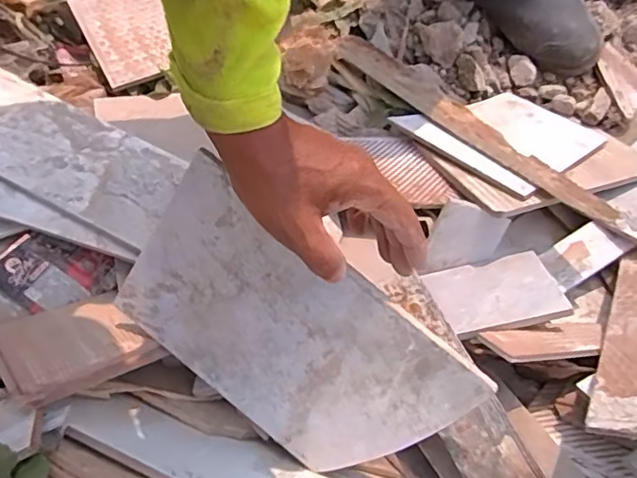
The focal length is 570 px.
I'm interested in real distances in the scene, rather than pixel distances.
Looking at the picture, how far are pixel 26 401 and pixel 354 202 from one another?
0.286m

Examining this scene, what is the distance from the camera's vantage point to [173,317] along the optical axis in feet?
1.514

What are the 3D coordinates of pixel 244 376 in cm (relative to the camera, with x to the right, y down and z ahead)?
(-5.9, 11.0, 45.7)

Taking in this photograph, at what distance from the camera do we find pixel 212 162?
39.7 centimetres

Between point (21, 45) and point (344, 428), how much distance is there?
613mm

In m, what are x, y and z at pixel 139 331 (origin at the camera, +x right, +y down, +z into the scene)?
(-0.154, 0.079, 0.491)

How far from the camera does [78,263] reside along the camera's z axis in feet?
1.795

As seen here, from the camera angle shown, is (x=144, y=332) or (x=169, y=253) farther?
(x=144, y=332)

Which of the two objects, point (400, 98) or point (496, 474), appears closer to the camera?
point (496, 474)

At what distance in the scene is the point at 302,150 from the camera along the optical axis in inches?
13.07

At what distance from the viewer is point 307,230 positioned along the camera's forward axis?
1.101 feet

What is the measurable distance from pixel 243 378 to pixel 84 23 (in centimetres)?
53.5

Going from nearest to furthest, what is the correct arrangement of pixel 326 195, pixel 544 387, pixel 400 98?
pixel 326 195 < pixel 544 387 < pixel 400 98

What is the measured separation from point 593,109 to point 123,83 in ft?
1.881

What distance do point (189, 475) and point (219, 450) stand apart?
0.050 meters

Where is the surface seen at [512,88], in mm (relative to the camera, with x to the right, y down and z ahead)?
(250, -194, 721)

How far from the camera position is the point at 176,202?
424 mm

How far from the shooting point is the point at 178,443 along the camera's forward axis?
17.75 inches

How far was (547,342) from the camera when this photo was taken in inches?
18.62

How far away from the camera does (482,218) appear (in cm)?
55.3

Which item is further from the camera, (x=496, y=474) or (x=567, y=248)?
(x=567, y=248)

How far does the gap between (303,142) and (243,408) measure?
0.788 feet

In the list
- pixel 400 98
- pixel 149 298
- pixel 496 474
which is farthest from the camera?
pixel 400 98
